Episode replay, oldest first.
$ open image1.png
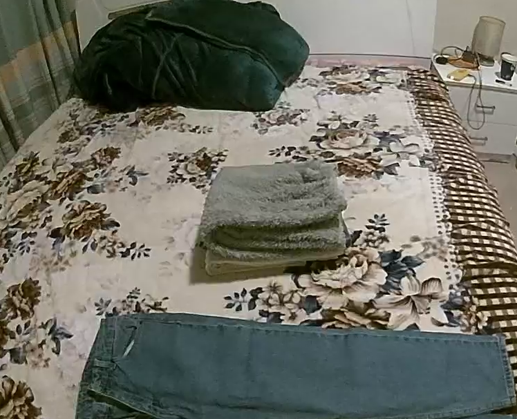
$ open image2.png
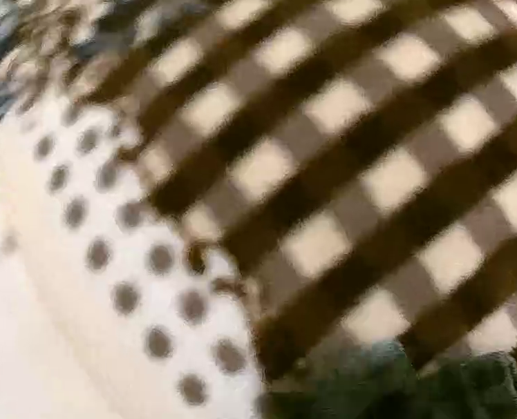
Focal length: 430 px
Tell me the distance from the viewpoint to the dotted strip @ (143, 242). 0.5 feet
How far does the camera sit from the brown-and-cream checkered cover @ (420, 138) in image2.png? 0.5 feet
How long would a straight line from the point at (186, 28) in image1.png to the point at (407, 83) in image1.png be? 3.2 feet
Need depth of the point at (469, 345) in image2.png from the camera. 0.4 feet
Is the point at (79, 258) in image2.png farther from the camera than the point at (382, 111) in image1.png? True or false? False
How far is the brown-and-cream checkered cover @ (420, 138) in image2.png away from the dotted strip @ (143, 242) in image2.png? 0.3 feet
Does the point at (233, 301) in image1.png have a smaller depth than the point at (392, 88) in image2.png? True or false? False
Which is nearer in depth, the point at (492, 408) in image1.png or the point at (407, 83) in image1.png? The point at (492, 408) in image1.png
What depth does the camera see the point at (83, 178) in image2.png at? 0.6 feet
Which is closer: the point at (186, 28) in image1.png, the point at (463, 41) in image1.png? The point at (186, 28) in image1.png
